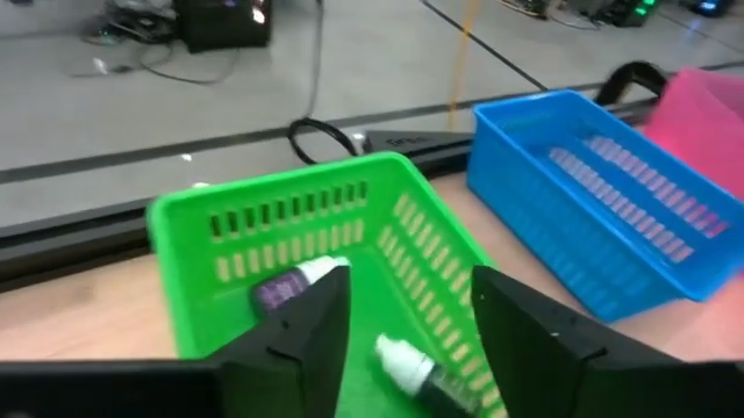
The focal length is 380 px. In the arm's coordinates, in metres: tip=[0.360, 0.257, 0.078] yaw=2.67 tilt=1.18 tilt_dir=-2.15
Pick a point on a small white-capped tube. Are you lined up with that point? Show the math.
Small white-capped tube: pixel (409, 362)
Going straight down, the gripper lands at: (358, 384)
Offset right in the picture: about 0.018 m
Offset up in the picture: about 0.004 m
Picture right, in the arm's axes = (cos(yaw), sin(yaw)) = (cos(2.67), sin(2.67)) = (-0.891, 0.454)
Picture up, in the arm's axes = (-sin(yaw), cos(yaw)) = (-0.454, -0.891)
Move = offset right * picture right + offset up * picture up = 0.018 * (-0.891, 0.454) + 0.004 * (-0.454, -0.891) = (-0.018, 0.005) m
Target = tip + move = (0.360, 0.257) + (-0.018, 0.005) = (0.342, 0.262) m
Distance to move = sqrt((-0.018)^2 + 0.005^2) = 0.019 m
Lined up (within 0.02 m)? 0.019 < 0.02, so yes
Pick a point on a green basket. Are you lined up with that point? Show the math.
Green basket: pixel (303, 243)
Going straight down, the gripper lands at: (358, 384)
Offset right in the picture: about -0.033 m
Offset up in the picture: about 0.057 m
Picture right, in the arm's axes = (cos(yaw), sin(yaw)) = (cos(2.67), sin(2.67)) = (-0.891, 0.454)
Picture up, in the arm's axes = (-sin(yaw), cos(yaw)) = (-0.454, -0.891)
Move = offset right * picture right + offset up * picture up = -0.033 * (-0.891, 0.454) + 0.057 * (-0.454, -0.891) = (0.004, -0.066) m
Target = tip + move = (0.360, 0.257) + (0.004, -0.066) = (0.364, 0.191) m
Distance to move = sqrt(0.004^2 + (-0.066)^2) = 0.066 m
Lined up (within 0.02 m)? 0.066 >= 0.02, so no
